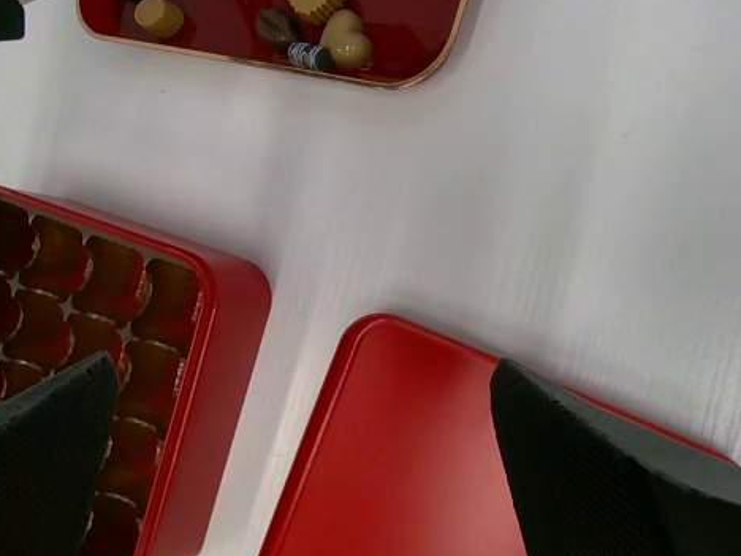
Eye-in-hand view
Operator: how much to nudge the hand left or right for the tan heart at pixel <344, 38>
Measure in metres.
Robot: right: 0.017 m
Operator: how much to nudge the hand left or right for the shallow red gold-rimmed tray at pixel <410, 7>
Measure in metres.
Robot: right: 0.050 m
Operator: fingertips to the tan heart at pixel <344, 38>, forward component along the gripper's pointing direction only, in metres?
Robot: about 0.211 m
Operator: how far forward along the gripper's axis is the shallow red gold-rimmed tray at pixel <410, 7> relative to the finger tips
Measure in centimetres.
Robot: about 22.0 cm
